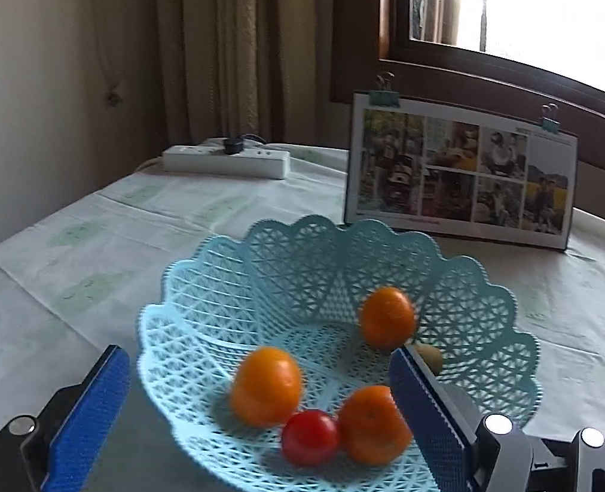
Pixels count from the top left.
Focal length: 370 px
Between the clipped photo board near (461,170) and the light-blue plastic lattice basket near (470,327), which is at greater depth?
=> the clipped photo board
Between the spot at (396,254) and the spot at (68,445), which is at greater depth?
=> the spot at (396,254)
Between the spot at (225,277) and the spot at (534,402), which is at greater depth?
=> the spot at (225,277)
Between the spot at (546,212) and the spot at (113,132), which is at greater depth?
=> the spot at (113,132)
i need the depth for the spot at (458,237)
=> around 38.6 centimeters
Find the real distance, not the image one, between the clipped photo board near (461,170) and the spot at (396,254).
=> around 16.9 centimeters
